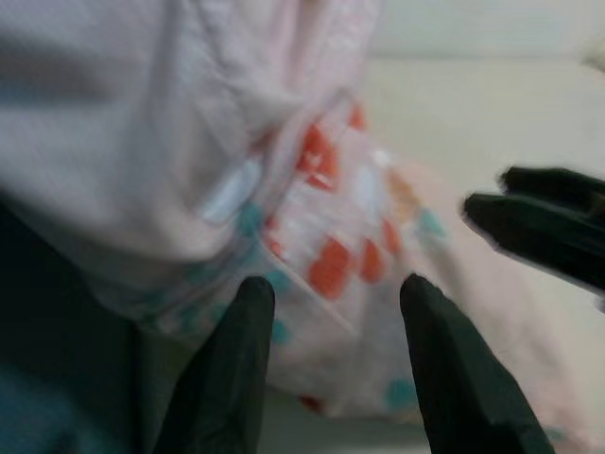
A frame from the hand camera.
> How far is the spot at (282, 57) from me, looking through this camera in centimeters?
About 13.0 centimeters from the camera.
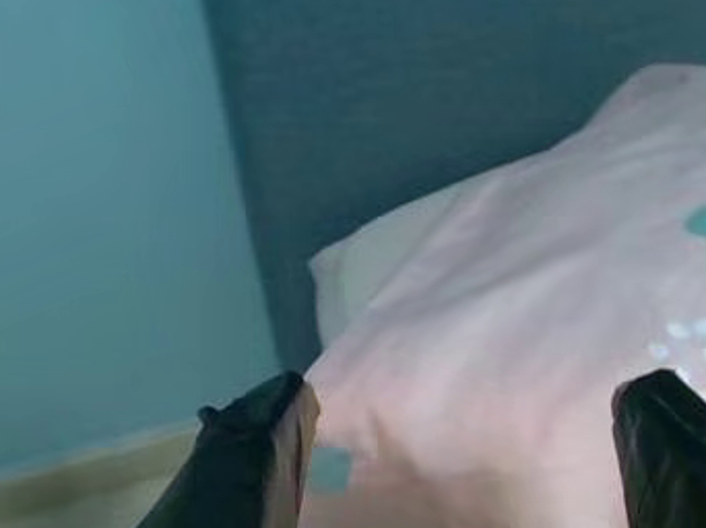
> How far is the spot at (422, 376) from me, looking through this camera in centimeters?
About 30.5 centimeters from the camera.
